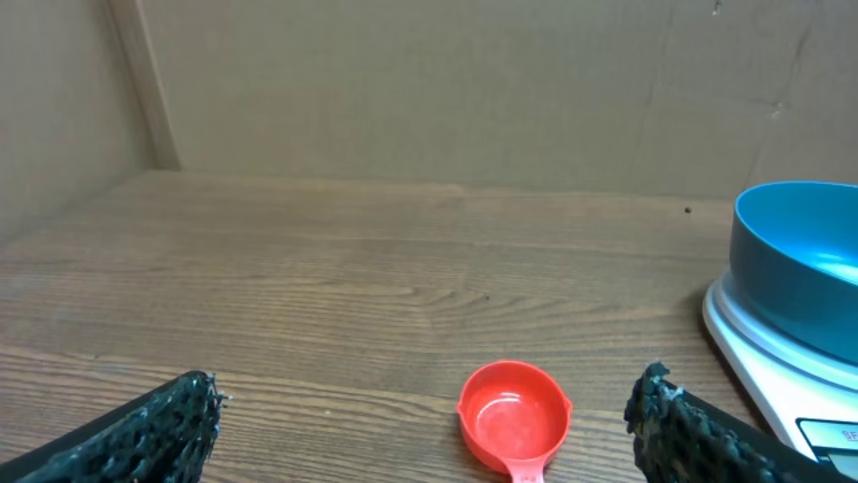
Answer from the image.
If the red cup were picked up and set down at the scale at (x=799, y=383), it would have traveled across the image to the right.
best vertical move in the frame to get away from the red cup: up
